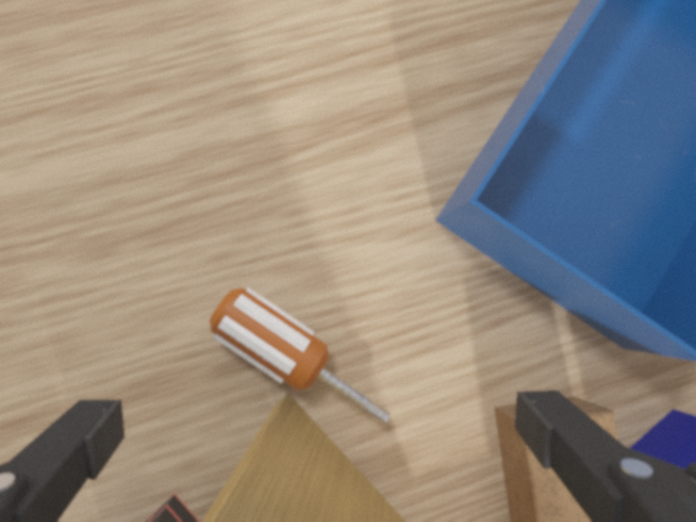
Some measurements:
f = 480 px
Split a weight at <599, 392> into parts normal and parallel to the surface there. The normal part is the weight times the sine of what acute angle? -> 90 degrees.
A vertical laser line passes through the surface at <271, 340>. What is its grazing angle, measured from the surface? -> 82 degrees.
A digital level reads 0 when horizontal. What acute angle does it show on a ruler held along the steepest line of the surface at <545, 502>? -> 0 degrees.
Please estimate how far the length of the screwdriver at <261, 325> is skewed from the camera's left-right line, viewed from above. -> 34 degrees.
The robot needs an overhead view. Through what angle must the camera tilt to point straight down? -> 7 degrees.
